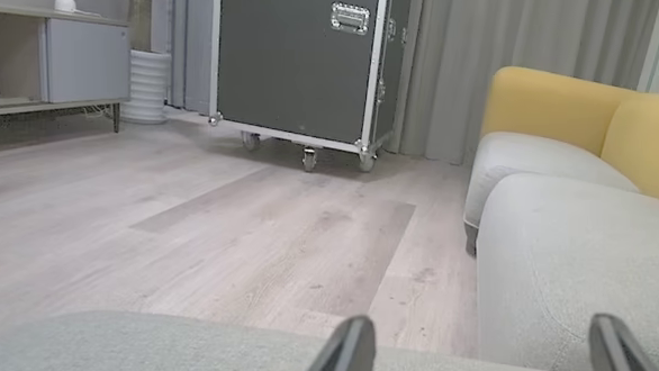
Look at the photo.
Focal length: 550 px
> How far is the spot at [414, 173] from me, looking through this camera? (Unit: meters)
Maybe 3.08 m.
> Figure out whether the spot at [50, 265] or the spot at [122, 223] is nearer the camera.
The spot at [50, 265], it seems.
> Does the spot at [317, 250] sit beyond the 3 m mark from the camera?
No
